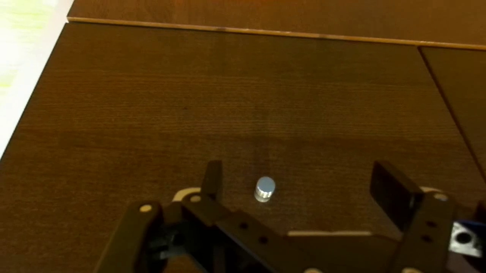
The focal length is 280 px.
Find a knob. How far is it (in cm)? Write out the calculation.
Location: (265, 187)
Edge pixels: (260, 202), (269, 176)
Apparent size = √((269 − 260)² + (202 − 176)²) = 28 px
Real size ≈ 1.9 cm
Depth = focal length × real size / apparent size = 280 × 1.9 / 28 = 19.0 cm
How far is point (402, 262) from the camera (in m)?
0.073
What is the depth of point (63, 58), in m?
0.246
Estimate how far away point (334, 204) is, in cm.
19.3
